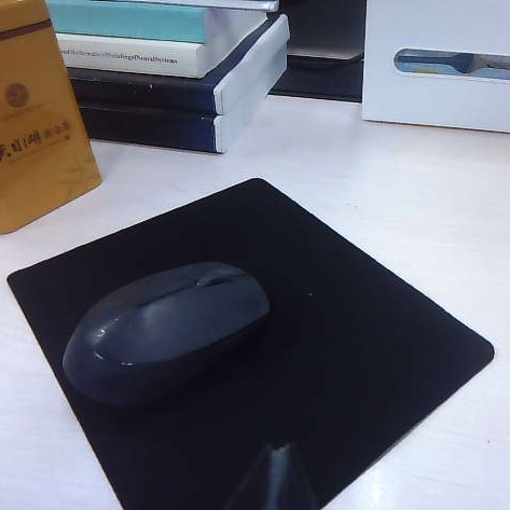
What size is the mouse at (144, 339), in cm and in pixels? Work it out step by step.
Real size ≈ 9.5 cm
Edge pixels: (75, 386), (245, 273)
Size in the image = √((245 - 75)² + (386 - 273)²) = 204 px
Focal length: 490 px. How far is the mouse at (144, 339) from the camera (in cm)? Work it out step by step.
Depth = focal length · real size / size in the image = 490 · 9.5 / 204 = 22.8 cm
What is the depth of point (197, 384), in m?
0.236
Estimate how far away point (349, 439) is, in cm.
21.6
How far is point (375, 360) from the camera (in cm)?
24.9
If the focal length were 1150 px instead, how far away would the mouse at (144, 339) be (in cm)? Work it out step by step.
Depth = focal length · real size / size in the image = 1150 · 9.5 / 204 = 53.6 cm
